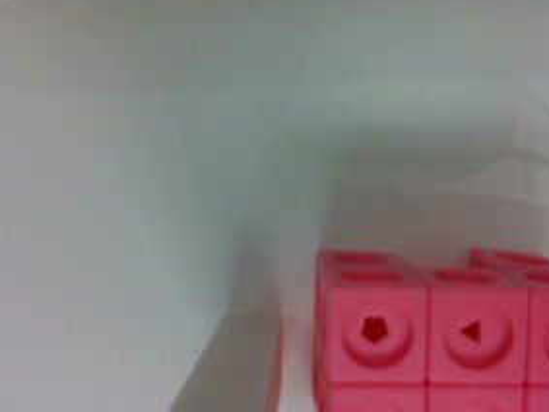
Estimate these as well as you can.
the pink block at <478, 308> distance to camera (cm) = 11.7
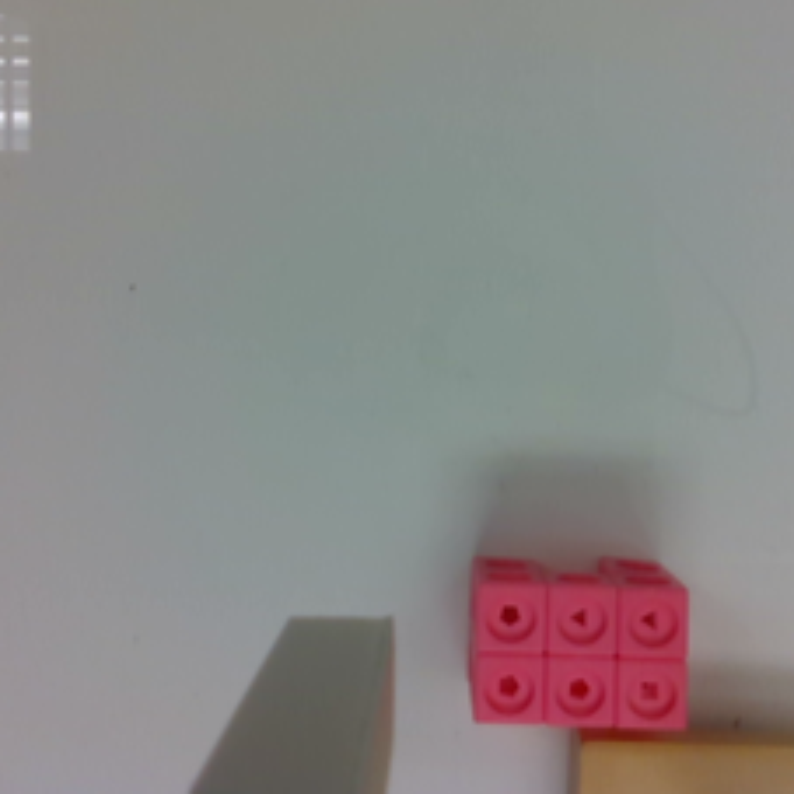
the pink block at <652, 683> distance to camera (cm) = 30.0
